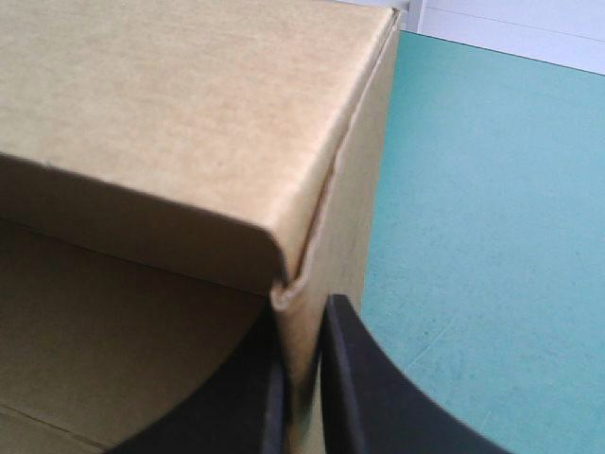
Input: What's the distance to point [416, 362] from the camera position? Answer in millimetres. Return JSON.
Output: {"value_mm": 255}
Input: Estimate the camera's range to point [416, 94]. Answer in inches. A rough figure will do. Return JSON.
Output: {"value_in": 17}
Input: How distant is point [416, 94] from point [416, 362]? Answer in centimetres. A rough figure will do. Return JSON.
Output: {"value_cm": 25}
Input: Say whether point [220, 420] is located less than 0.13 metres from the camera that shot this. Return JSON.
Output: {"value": true}
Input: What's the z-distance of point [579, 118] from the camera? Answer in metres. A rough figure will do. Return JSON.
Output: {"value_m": 0.39}
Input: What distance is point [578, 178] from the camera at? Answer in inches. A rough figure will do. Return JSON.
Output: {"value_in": 14}
